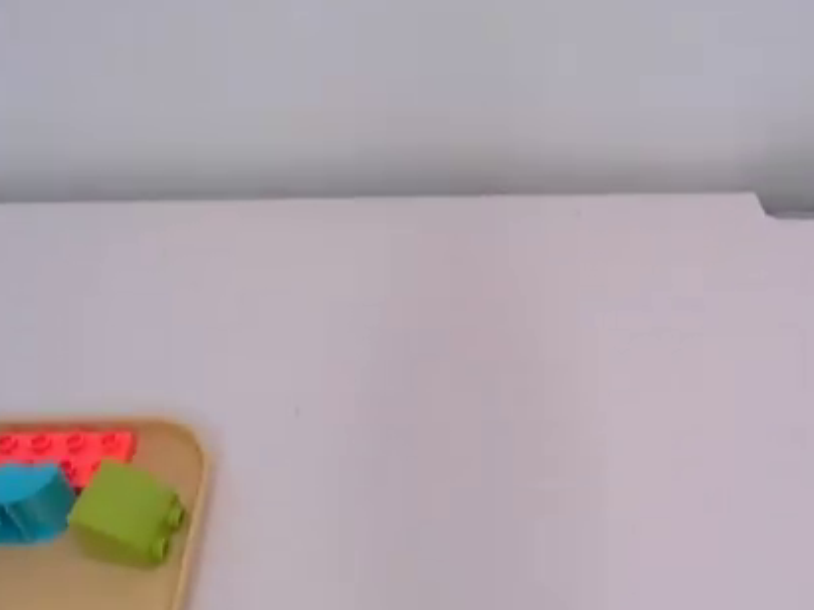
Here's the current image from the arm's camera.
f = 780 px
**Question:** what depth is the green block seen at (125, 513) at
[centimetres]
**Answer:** 31.7

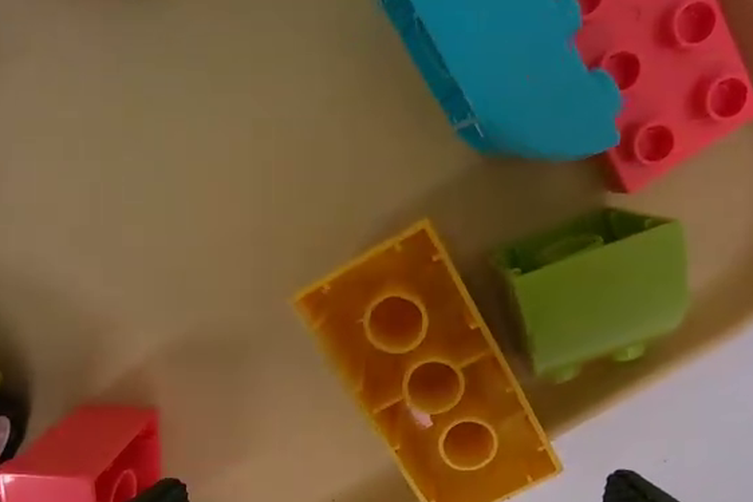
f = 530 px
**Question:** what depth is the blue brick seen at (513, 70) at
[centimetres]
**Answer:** 8.8

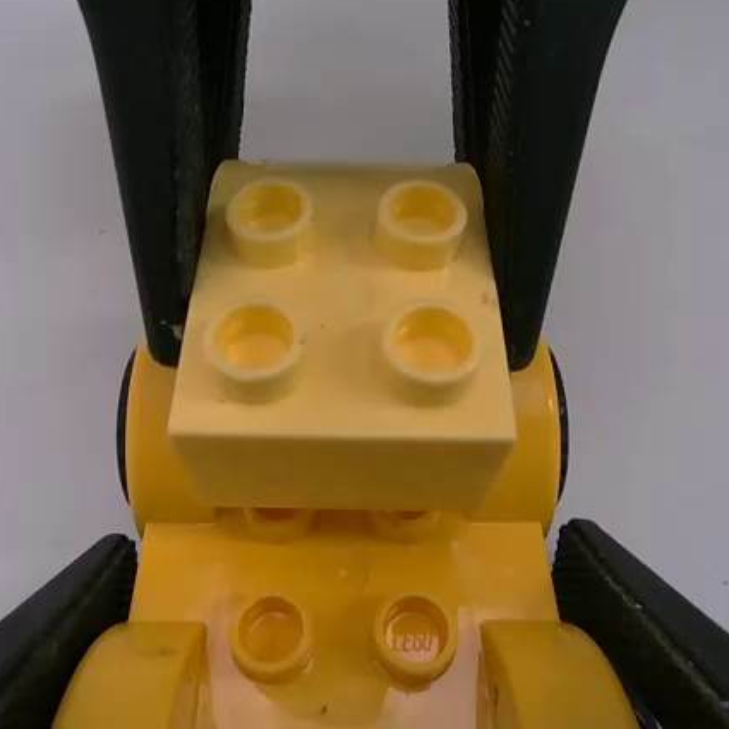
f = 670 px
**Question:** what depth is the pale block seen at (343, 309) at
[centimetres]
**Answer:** 7.1

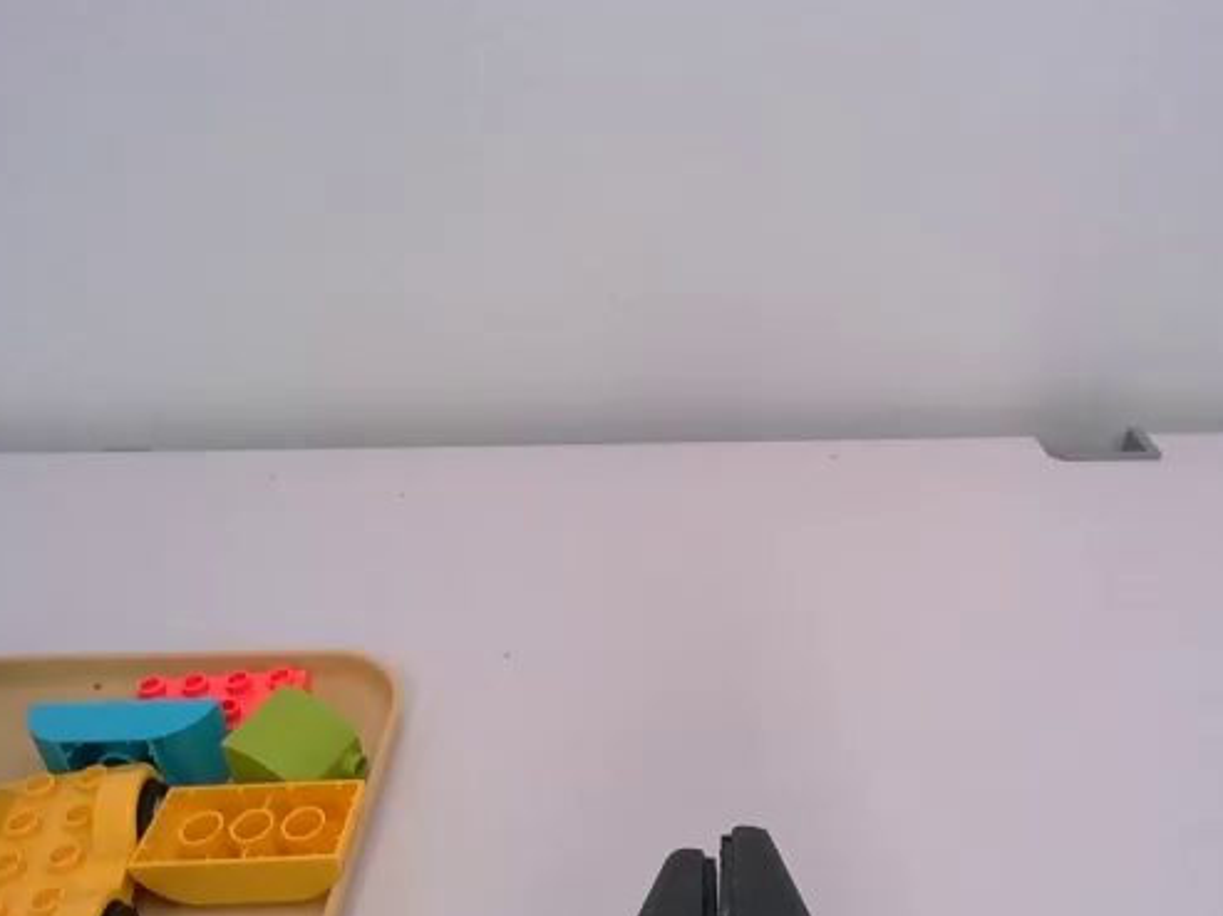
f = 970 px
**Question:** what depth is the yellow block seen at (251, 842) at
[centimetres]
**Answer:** 29.5

